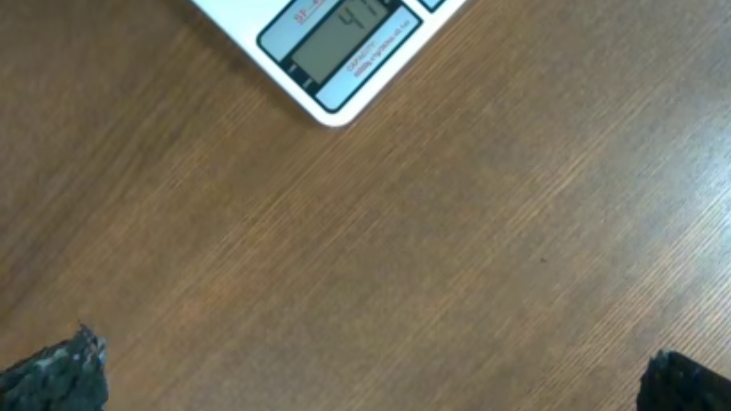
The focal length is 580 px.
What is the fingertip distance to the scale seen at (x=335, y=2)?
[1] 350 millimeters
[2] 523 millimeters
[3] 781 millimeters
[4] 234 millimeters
4
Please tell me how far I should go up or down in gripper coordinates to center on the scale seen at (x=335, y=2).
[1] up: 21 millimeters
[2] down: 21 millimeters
1
